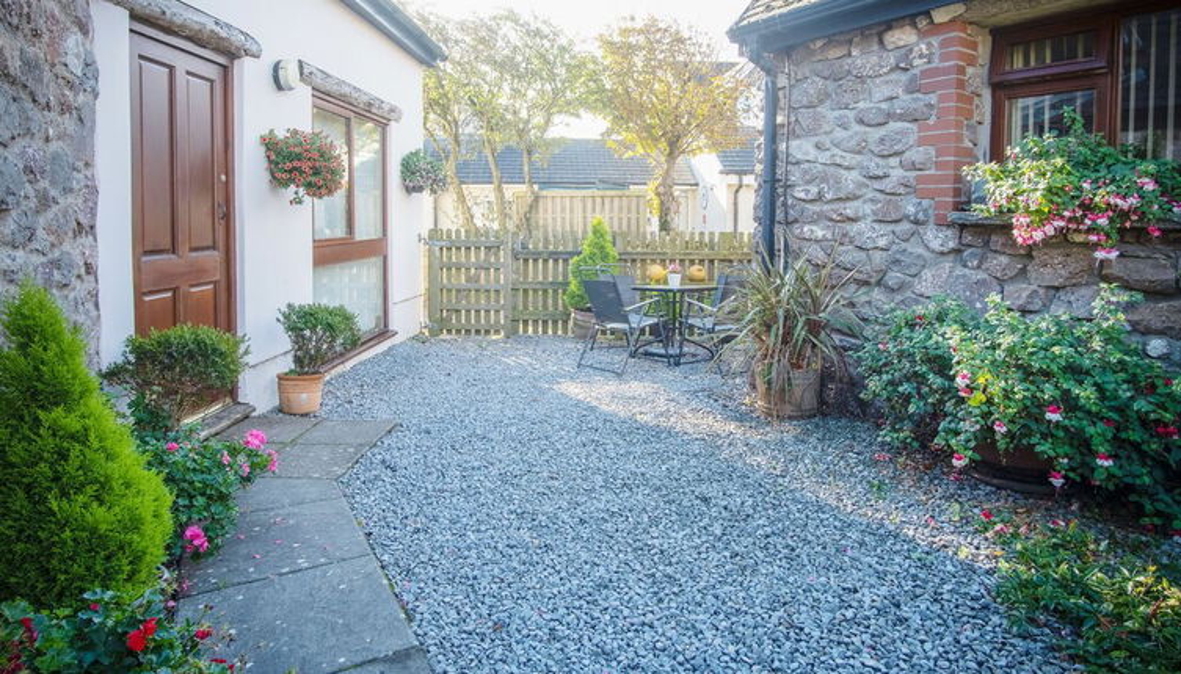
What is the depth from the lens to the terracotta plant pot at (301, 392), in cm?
565.6
